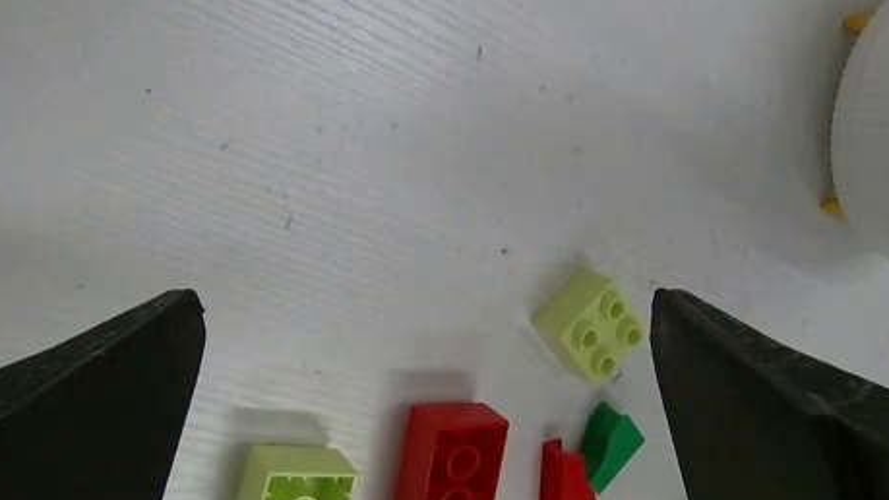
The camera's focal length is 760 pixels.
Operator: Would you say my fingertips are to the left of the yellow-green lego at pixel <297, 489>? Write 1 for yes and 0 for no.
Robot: 0
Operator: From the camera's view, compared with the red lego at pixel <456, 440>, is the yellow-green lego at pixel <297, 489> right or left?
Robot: Left.
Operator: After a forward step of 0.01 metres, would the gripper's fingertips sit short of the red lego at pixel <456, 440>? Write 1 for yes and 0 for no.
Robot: 1
